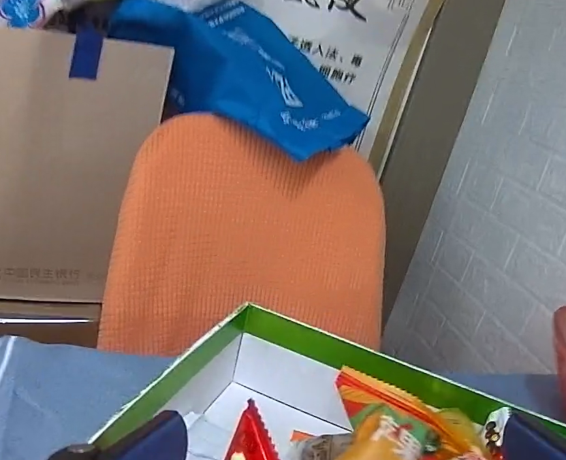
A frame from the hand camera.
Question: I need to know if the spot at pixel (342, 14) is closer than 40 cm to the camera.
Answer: nope

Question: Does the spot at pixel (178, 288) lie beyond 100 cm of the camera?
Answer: nope

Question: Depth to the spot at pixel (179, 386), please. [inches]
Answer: about 10.7 in

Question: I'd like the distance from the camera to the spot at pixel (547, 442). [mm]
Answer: about 96 mm

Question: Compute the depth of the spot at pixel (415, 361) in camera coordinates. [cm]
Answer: about 101.6 cm

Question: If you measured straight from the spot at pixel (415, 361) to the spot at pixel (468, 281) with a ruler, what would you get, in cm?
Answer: about 22.9 cm

